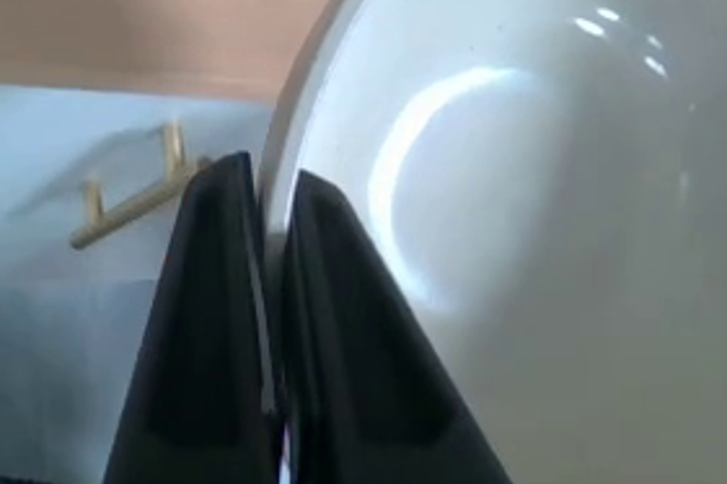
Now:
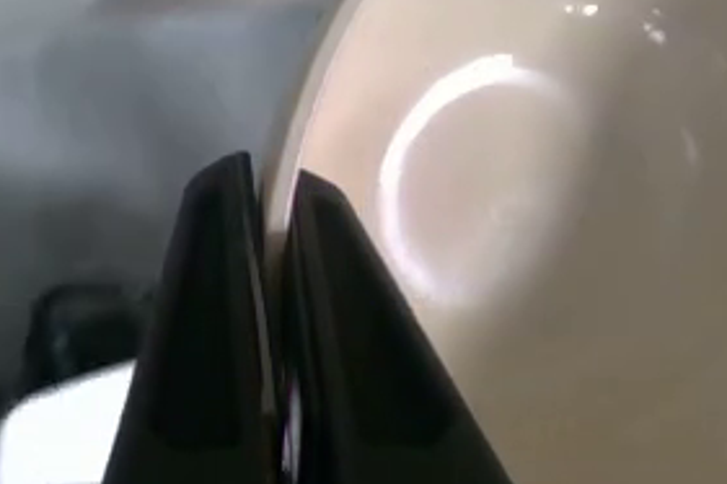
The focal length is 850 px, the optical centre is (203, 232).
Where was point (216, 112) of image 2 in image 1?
[81, 349]
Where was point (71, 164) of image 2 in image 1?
out of view
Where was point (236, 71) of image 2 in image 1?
[100, 319]
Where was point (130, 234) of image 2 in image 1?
[5, 439]
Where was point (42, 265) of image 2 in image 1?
out of view
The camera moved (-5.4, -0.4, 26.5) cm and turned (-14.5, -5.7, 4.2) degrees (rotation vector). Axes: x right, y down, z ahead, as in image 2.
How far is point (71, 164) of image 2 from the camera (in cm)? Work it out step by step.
Same point in image 1: out of view, so can't triangulate
Depth by eye ~ 72.5 cm
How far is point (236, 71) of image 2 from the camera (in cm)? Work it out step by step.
Same point in image 1: (100, 319)
Lens distortion: small
Corrected for the turn = (100, 319) rotated by (14.5, 5.7, -4.2) degrees = (184, 107)
Disparity in x = 184 - 236 = -52 px
Pixels from centre = 184 - 203 = -19 px
Depth = (focal length * move right - pixels from centre * move ahead) / disparity = (850 * (-5.4) - (-19) * 26.5) / (-52) = (-4590 - (-503.5)) / (-52) = -4086.5 / (-52) = 78.6 cm
